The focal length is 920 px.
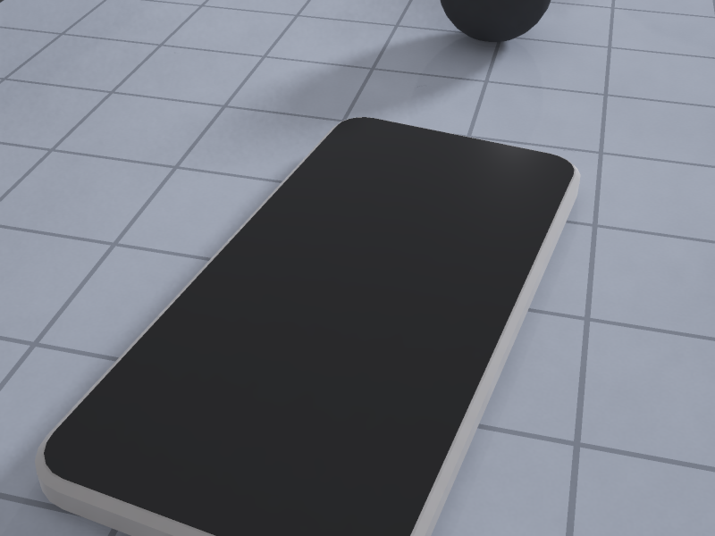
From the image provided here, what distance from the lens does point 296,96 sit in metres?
0.31

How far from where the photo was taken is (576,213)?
25.8 centimetres

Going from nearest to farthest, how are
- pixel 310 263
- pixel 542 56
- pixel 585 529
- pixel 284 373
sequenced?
pixel 585 529 < pixel 284 373 < pixel 310 263 < pixel 542 56

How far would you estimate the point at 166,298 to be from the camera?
0.23 meters

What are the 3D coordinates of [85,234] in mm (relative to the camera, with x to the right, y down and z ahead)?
(-73, -9, 248)

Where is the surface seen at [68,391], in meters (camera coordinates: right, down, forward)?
(-0.063, 0.027, 0.201)

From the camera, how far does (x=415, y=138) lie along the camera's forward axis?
27.5cm

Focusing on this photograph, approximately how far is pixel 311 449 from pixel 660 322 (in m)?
0.09

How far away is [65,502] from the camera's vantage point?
0.17 metres

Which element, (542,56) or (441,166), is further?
(542,56)

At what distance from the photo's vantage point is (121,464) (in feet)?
0.57

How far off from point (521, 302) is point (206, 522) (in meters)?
0.09

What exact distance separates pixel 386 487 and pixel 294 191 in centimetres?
10.4

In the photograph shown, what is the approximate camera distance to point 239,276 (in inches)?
8.68

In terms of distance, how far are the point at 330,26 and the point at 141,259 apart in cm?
16.2

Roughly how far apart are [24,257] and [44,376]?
0.156 ft

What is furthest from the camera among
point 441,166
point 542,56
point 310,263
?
point 542,56

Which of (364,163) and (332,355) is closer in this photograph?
(332,355)

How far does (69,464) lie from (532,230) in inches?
4.96

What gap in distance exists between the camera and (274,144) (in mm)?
288

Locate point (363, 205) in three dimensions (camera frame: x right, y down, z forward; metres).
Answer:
(0.002, -0.016, 0.245)

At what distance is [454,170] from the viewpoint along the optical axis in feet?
0.85
